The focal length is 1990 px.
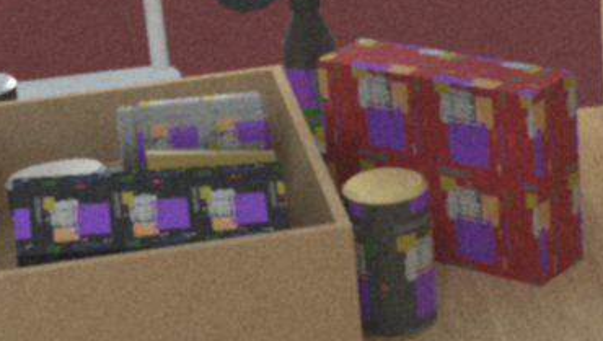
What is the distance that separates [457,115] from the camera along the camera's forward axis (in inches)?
63.37

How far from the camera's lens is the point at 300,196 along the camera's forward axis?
1.713 metres

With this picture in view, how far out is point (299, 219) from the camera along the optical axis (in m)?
1.756

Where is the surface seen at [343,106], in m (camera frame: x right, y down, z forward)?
(0.035, -0.054, 1.689)

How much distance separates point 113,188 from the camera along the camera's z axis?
1.507 m

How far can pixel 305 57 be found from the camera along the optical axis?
1.872 metres

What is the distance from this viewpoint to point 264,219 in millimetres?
1501

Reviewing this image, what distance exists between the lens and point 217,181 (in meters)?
1.517

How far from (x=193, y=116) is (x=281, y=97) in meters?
0.089

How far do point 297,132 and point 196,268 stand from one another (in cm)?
24.6

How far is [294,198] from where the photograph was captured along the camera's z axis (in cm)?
177.4

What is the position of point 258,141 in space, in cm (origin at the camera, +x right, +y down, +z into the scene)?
(-3.7, -2.5, 172.7)

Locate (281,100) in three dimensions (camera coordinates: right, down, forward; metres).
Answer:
(-0.018, -0.062, 1.769)

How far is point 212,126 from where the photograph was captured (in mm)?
1721
